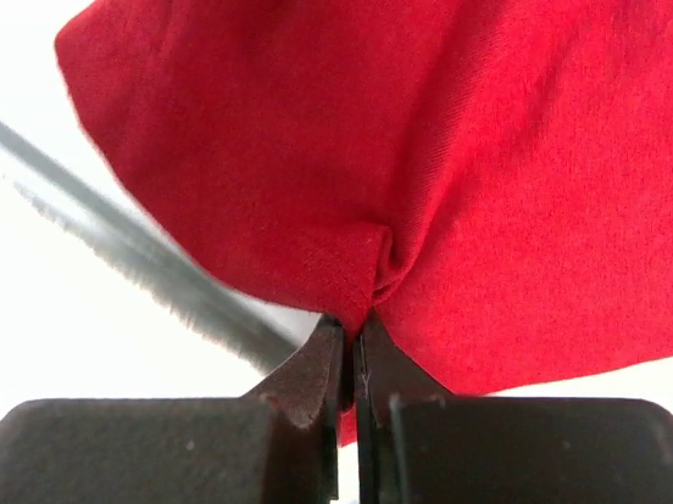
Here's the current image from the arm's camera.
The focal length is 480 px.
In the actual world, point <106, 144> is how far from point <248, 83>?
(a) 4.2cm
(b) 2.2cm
a

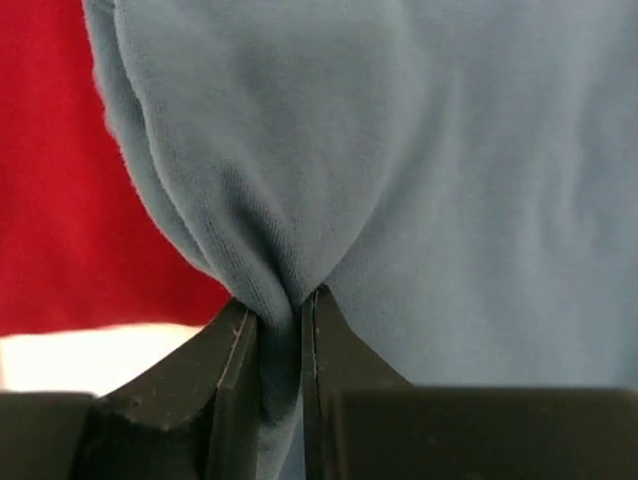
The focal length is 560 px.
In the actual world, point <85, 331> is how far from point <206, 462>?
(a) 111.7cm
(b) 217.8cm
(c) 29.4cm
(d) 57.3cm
c

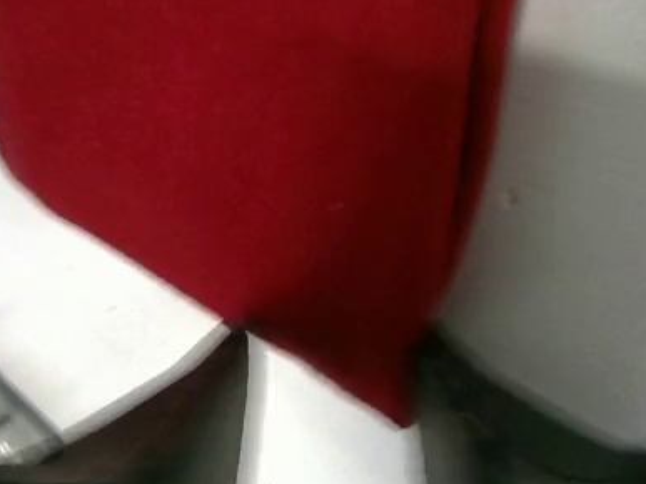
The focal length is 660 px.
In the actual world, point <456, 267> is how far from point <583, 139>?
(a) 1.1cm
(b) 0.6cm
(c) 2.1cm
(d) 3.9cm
d

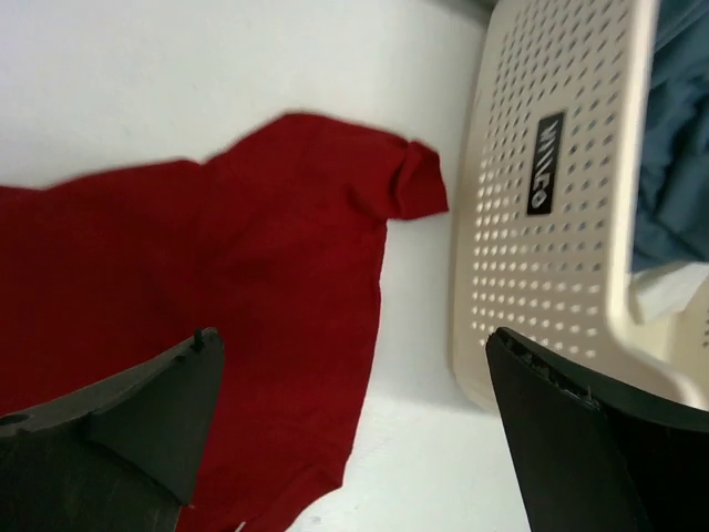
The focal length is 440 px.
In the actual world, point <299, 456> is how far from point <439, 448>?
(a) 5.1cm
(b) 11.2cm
b

